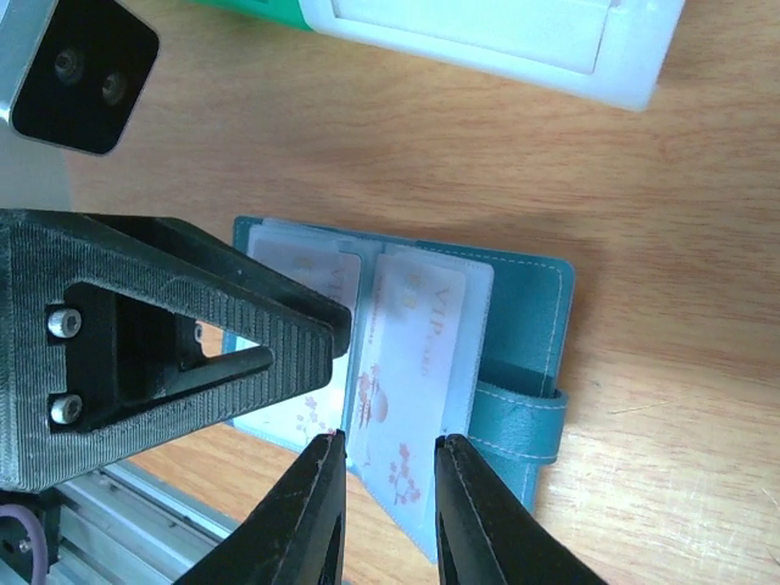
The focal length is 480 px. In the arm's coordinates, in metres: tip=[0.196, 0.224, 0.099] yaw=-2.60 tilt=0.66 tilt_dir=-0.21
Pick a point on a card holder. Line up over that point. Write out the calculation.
Card holder: at (516, 411)
Going straight down, the gripper lands at: (491, 393)
Error right in the image ≈ 0.009 m
Error up in the image ≈ -0.005 m
Image right, in the arm's axes = (cos(yaw), sin(yaw)) = (cos(-2.60), sin(-2.60)) = (-0.857, -0.516)
Image up, in the arm's axes = (-sin(yaw), cos(yaw)) = (0.516, -0.857)
Move = error right · image right + error up · image up = 0.009 · (-0.857, -0.516) + (-0.005) · (0.516, -0.857) = (-0.010, 0.000) m
New position = tip + move = (0.196, 0.224) + (-0.010, 0.000) = (0.186, 0.224) m
Length of the move = √((-0.010)² + 0.000²) = 0.010 m
Lined up to begin with (within 0.02 m)? 0.010 < 0.02, so yes
